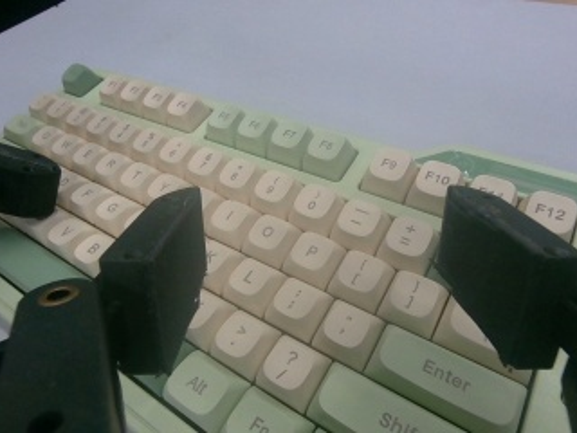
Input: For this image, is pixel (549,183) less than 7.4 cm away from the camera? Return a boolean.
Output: False
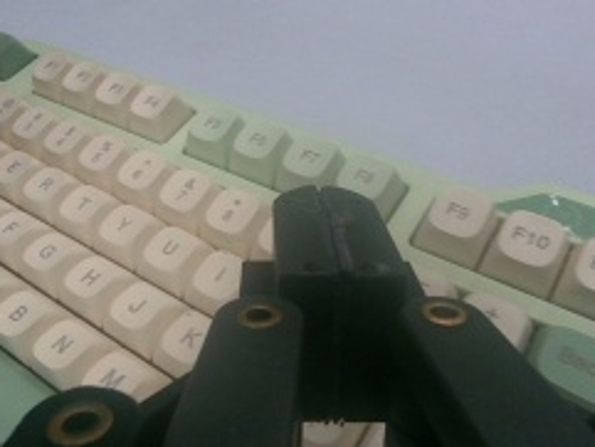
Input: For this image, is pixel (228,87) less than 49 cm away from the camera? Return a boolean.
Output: True
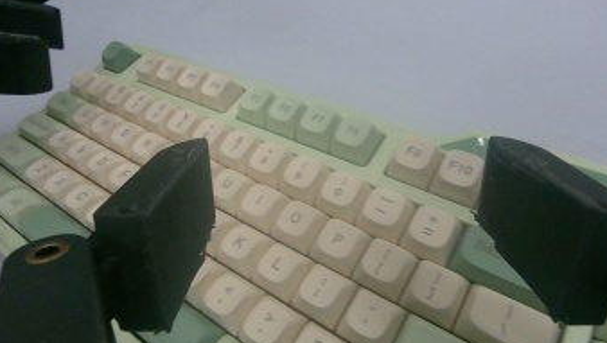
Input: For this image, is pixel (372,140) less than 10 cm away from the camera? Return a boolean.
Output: False
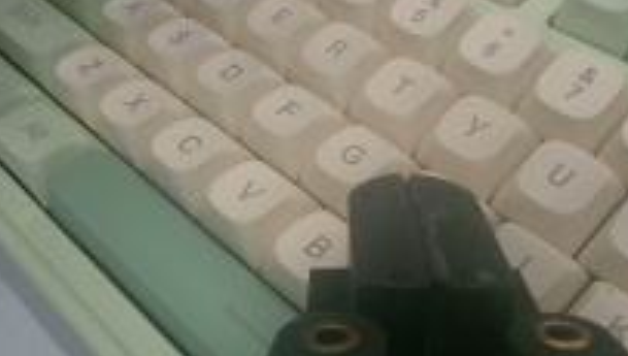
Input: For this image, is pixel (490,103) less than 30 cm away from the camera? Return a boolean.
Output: True
